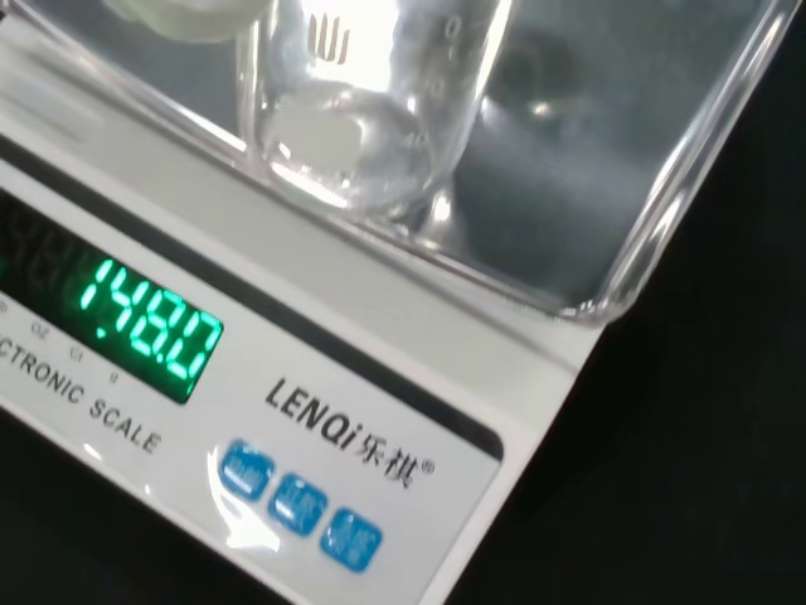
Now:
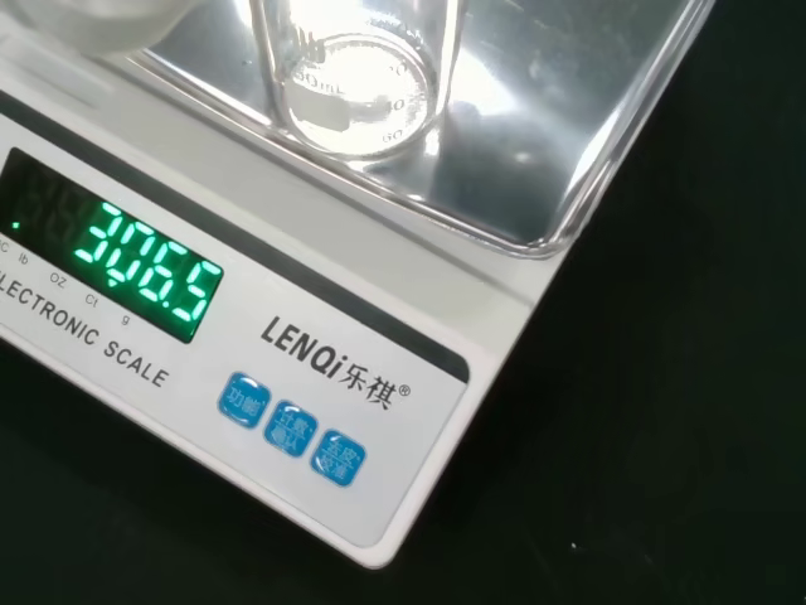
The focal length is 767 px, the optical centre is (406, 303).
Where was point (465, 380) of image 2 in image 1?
[498, 457]
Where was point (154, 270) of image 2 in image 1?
[147, 320]
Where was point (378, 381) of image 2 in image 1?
[398, 454]
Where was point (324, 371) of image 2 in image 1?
[336, 441]
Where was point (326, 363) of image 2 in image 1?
[339, 432]
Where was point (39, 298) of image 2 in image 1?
[19, 350]
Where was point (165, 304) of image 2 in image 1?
[159, 359]
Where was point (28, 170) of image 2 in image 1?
[9, 207]
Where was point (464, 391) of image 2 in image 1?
[497, 470]
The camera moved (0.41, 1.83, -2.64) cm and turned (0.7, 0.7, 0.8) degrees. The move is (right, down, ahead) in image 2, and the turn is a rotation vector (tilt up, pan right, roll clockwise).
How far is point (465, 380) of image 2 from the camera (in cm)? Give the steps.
Same point in image 1: (498, 457)
Lens distortion: small
With the camera's turn undone = (498, 457) rotated by (-0.7, -0.7, -0.8) degrees = (491, 465)
Shift in y = 465 − 380 = 85 px
Pixels from centre = 465 − 303 = 162 px
Depth = (focal length × move down − pixels from centre × move ahead) / shift = (767 × 1.83 − 162 × (-2.64)) / 85 = (1403.61 − (-427.68)) / 85 = 1831.29 / 85 = 21.5 cm
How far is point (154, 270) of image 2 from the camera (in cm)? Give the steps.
Same point in image 1: (147, 320)
Lens distortion: small
With the camera's turn undone = (147, 320) rotated by (-0.7, -0.7, -0.8) degrees = (137, 333)
Shift in y = 333 − 270 = 63 px
Pixels from centre = 333 − 303 = 30 px
Depth = (focal length × move down − pixels from centre × move ahead) / shift = (767 × 1.83 − 30 × (-2.64)) / 63 = (1403.61 − (-79.2)) / 63 = 1482.81 / 63 = 23.5 cm
